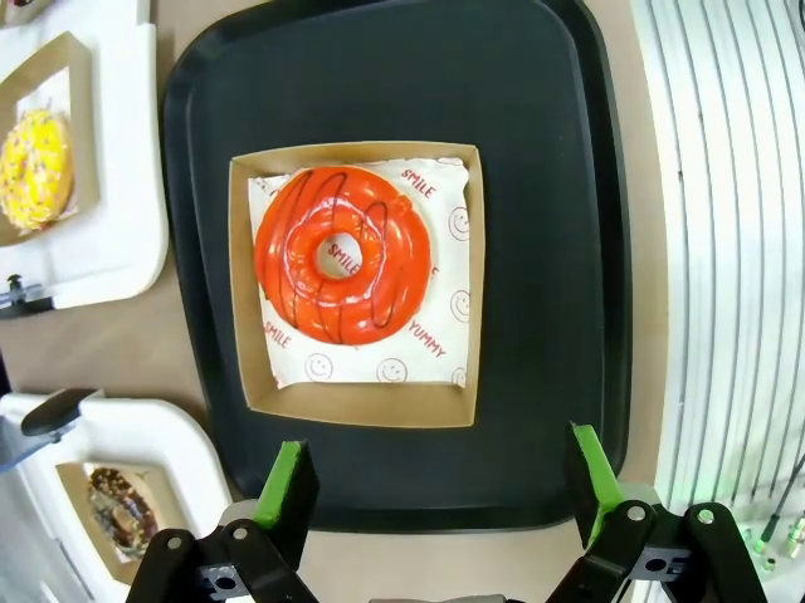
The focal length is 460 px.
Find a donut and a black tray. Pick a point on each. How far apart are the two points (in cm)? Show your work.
Donut: pixel (361, 308), depth ≈ 23.6 cm
Black tray: pixel (505, 76), depth ≈ 22.7 cm
Offset in the image plane ≈ 15.1 cm
Depth offset = 23.6 - 22.7 = 0.9 cm
Straight-line distance = √(offset in the image plane² + depth offset²) = √(15.1² + 0.9²) = 15.1 cm
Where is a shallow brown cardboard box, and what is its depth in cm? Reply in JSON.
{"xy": [149, 480], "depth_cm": 30.1}
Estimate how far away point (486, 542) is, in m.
0.290
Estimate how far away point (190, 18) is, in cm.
24.4
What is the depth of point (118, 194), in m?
0.270
